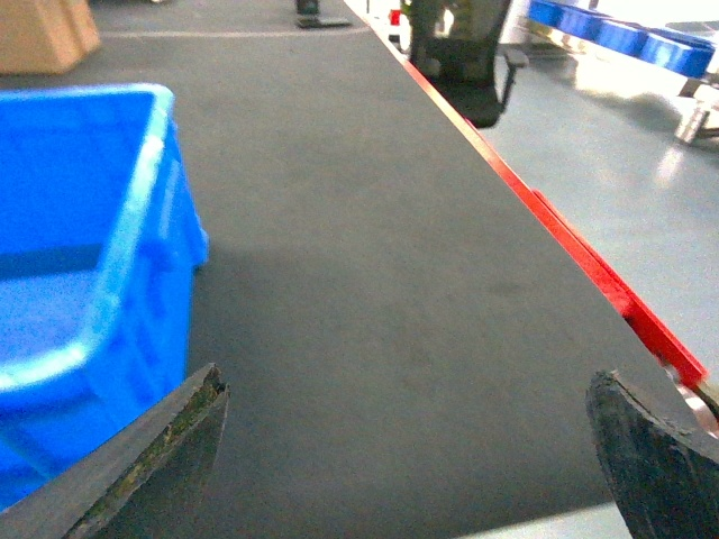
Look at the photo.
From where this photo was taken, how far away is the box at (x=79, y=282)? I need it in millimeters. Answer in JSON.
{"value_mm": 438}
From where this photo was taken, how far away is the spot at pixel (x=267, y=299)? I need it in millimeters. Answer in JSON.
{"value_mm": 450}
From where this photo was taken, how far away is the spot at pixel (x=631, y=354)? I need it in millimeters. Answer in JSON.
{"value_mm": 420}
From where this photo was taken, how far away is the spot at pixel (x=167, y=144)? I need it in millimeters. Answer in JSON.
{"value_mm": 362}
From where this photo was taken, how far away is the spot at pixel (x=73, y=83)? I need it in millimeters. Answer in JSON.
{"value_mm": 923}
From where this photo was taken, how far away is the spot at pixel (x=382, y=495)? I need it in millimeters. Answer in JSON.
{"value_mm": 314}
